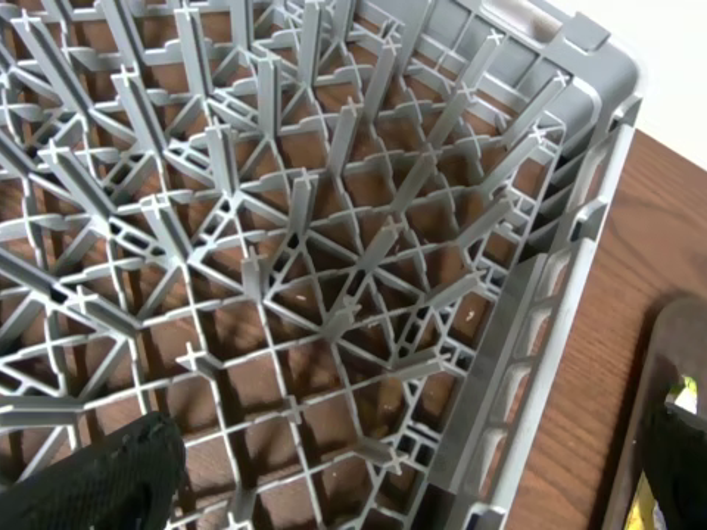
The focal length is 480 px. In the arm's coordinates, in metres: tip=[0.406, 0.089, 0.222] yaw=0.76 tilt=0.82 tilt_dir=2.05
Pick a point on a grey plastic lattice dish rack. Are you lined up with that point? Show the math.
Grey plastic lattice dish rack: pixel (271, 196)
Where the gripper would land if lowered vertically: (299, 425)
Error right in the image ≈ -0.031 m
Error up in the image ≈ 0.151 m
Image right, in the arm's axes = (cos(yaw), sin(yaw)) = (cos(0.76), sin(0.76)) = (0.725, 0.689)
Image up, in the arm's axes = (-sin(yaw), cos(yaw)) = (-0.689, 0.725)
Move = error right · image right + error up · image up = -0.031 · (0.725, 0.689) + 0.151 · (-0.689, 0.725) = (-0.127, 0.088) m
Target = tip + move = (0.406, 0.089) + (-0.127, 0.088) = (0.279, 0.177) m
Distance to move = √((-0.127)² + 0.088²) = 0.155 m
Lined up (within 0.02 m)? 0.155 ≥ 0.02, so no
